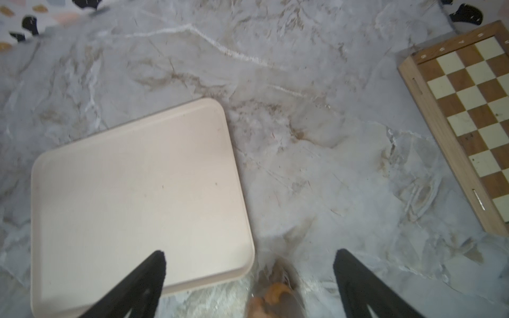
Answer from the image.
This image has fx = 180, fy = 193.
how far up or down should you move the gripper, in its own frame, to line up on the open jar at (286, 273) (mm)?
164 down

Checking alignment with the open jar at (286, 273): does the arm go left or right?
right

remaining TCP advance to the open jar at (286, 273) (mm)? Digits only.
97

